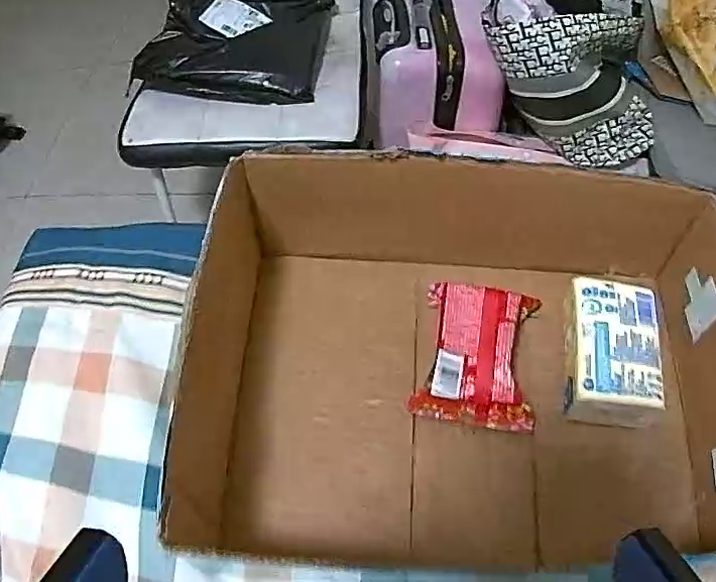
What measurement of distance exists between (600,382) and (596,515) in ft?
0.29

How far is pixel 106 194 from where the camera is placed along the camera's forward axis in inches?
60.74

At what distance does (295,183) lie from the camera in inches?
16.44

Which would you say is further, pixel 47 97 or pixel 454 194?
pixel 47 97

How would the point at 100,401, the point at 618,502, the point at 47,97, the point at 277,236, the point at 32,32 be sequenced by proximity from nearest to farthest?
the point at 618,502
the point at 100,401
the point at 277,236
the point at 47,97
the point at 32,32

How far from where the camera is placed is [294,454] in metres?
0.40

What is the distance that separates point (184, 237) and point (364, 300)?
164 mm

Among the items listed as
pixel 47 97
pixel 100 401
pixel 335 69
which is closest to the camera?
pixel 100 401

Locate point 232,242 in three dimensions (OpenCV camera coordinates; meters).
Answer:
(-0.082, -0.033, 0.403)

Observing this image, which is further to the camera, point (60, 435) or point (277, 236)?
point (277, 236)

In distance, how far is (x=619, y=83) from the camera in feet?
3.39

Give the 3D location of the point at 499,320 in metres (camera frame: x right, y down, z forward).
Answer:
(0.097, 0.019, 0.418)

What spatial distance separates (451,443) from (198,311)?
18.7cm

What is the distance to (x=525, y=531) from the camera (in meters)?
0.37

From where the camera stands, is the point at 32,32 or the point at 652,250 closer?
the point at 652,250

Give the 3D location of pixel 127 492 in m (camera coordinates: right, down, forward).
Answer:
(-0.154, 0.131, 0.375)

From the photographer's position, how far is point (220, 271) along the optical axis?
0.38 m

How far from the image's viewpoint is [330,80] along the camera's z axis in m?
1.09

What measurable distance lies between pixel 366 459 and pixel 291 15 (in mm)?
972

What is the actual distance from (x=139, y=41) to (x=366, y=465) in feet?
6.57

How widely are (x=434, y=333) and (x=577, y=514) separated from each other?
164 millimetres

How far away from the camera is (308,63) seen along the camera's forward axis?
3.559 ft

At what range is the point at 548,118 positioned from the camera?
106.0 cm
